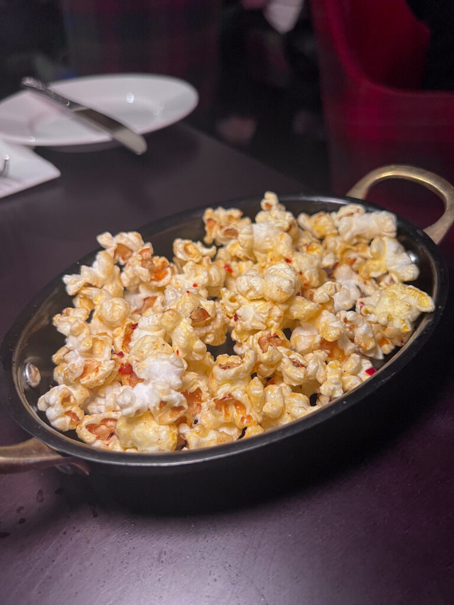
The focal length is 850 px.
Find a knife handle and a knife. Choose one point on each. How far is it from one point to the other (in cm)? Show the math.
Knife handle: at (48, 93), depth ≈ 77.0 cm
Knife: at (90, 117), depth ≈ 73.8 cm
Offset across the image ≈ 5.2 cm
Depth offset = 77.0 - 73.8 = 3.2 cm
Distance = √(offset across the image² + depth offset²) = √(5.2² + 3.2²) = 6.1 cm
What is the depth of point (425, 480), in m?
0.497
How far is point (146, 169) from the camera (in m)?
0.752
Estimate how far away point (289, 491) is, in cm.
49.2
